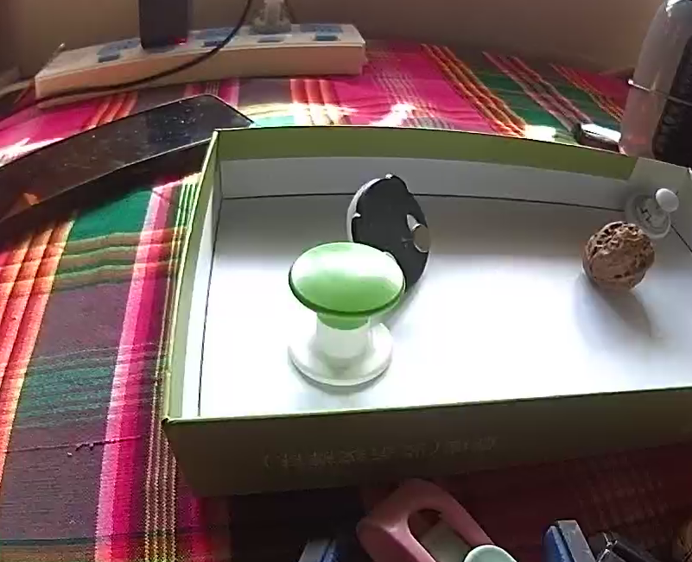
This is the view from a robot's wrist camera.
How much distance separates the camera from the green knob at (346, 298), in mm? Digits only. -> 145
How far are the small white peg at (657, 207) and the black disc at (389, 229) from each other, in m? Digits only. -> 0.142
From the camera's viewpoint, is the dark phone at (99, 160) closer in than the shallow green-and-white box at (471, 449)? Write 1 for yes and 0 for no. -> 0
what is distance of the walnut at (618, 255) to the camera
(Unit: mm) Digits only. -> 193
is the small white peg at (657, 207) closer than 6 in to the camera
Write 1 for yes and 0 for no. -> 0
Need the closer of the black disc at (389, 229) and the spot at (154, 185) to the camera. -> black disc at (389, 229)
